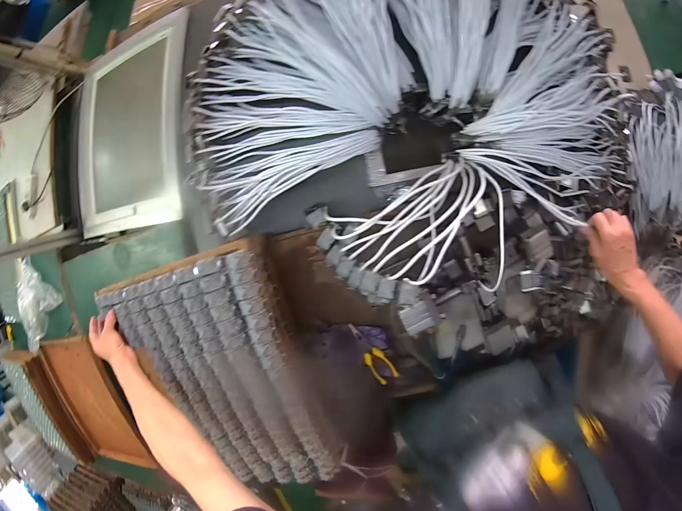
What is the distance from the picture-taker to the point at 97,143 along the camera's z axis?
611 mm

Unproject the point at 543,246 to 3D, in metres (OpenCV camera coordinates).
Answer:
(0.353, -0.015, 0.452)

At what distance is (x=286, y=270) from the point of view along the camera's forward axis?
56.2 cm

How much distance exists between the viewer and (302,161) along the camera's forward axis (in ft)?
1.607

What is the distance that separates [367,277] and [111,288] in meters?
0.496

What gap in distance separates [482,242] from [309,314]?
1.157ft

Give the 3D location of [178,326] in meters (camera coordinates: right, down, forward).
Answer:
(-0.274, 0.120, 0.454)

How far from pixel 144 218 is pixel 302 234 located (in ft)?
1.252

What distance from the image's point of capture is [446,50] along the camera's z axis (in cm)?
40.2

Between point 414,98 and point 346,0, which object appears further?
point 414,98

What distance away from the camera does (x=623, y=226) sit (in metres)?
0.316

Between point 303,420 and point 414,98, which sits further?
point 414,98

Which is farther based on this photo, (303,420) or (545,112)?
(303,420)

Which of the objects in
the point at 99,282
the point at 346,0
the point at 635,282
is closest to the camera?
the point at 635,282

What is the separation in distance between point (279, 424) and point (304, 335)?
0.177 metres

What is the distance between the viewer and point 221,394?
1.554ft

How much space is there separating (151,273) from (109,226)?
0.969 ft

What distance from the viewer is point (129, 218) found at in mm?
595

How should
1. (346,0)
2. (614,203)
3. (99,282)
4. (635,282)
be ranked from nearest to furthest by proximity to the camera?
(635,282) → (346,0) → (614,203) → (99,282)

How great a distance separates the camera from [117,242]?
0.588m

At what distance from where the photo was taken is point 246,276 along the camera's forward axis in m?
0.435

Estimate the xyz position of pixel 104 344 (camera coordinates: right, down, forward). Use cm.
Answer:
(-44.5, 16.6, 42.7)

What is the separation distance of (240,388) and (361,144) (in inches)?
18.29
